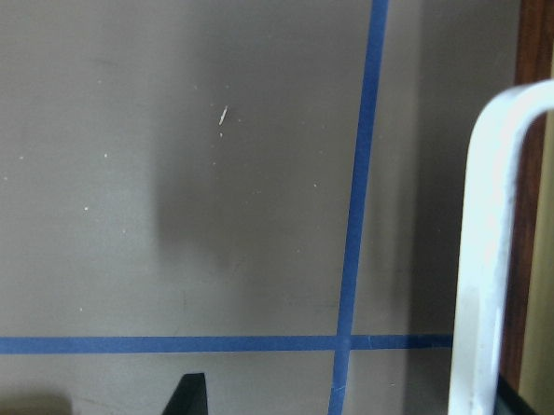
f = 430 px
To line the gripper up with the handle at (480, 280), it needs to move 4.4 centimeters to the right.
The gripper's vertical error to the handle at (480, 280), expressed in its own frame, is 4.3 centimeters up.
